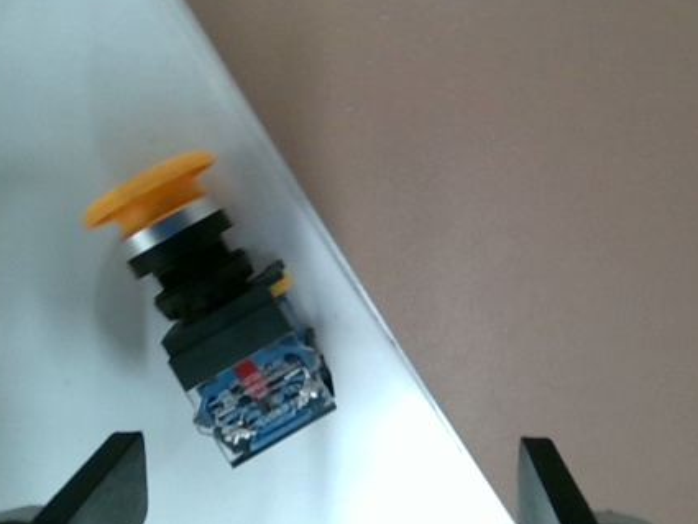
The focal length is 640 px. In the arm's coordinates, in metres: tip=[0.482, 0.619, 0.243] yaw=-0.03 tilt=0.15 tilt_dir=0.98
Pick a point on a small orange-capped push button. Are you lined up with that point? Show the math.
Small orange-capped push button: pixel (158, 193)
Where the gripper would land: (334, 388)
Gap right in the picture ~ -0.052 m
Gap up in the picture ~ 0.069 m
Picture right, in the arm's axes = (cos(yaw), sin(yaw)) = (cos(-0.03), sin(-0.03)) = (1.000, -0.030)
Picture up, in the arm's axes = (-sin(yaw), cos(yaw)) = (0.030, 1.000)
Move = gap right * picture right + gap up * picture up = -0.052 * (1.000, -0.030) + 0.069 * (0.030, 1.000) = (-0.050, 0.071) m
Goal = tip + move = (0.482, 0.619) + (-0.050, 0.071) = (0.432, 0.690) m
Distance to move = sqrt((-0.050)**2 + 0.071**2) = 0.087 m
Lined up (within 0.02 m)? 0.087 >= 0.02, so no
